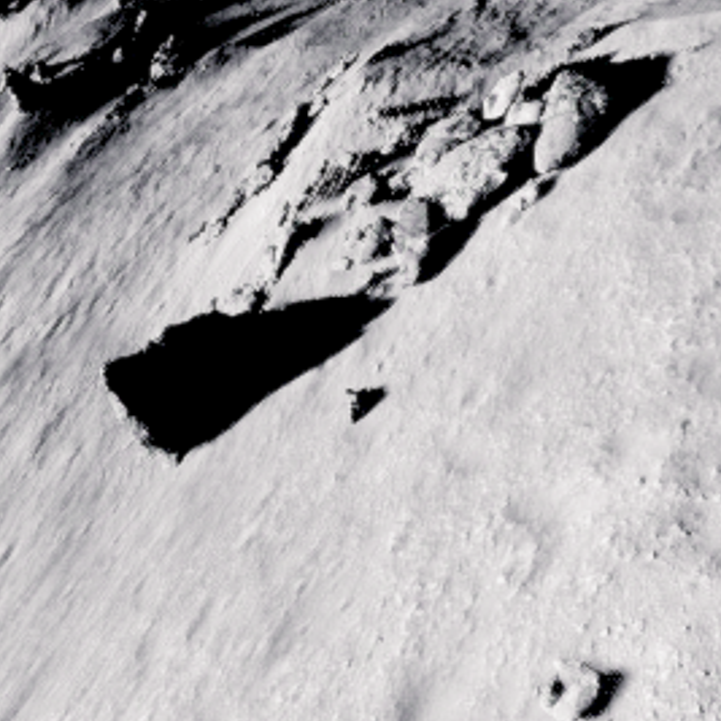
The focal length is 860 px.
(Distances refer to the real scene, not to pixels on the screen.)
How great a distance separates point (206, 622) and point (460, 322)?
554 centimetres

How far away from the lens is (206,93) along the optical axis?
52.0 metres

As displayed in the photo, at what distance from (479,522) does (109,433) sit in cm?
1396

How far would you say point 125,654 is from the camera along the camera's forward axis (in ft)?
39.8

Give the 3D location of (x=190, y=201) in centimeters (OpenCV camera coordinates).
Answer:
(-672, -623, 3329)

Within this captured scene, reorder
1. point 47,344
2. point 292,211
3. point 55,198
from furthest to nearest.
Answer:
1. point 55,198
2. point 47,344
3. point 292,211

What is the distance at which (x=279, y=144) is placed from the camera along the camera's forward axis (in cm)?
2563

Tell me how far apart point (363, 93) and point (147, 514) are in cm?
1300

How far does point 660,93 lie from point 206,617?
10113 mm

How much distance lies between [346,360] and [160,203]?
23.7 metres

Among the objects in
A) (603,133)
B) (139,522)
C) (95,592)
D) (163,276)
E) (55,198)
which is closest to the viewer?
(603,133)

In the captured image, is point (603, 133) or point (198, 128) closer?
point (603, 133)

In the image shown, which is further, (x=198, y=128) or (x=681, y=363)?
(x=198, y=128)

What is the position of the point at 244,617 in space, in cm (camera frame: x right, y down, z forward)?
(-149, 322, 1082)

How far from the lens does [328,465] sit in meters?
12.5

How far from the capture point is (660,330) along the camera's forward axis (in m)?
9.65

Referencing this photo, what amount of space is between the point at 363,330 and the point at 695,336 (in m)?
6.84

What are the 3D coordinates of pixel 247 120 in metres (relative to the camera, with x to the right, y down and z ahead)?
(-5.32, -11.06, 39.34)

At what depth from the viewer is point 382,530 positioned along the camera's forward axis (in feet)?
33.9

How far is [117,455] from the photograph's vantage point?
1955cm

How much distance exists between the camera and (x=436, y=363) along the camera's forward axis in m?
12.4

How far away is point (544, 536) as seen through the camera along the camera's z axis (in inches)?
327

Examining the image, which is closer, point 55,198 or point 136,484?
point 136,484
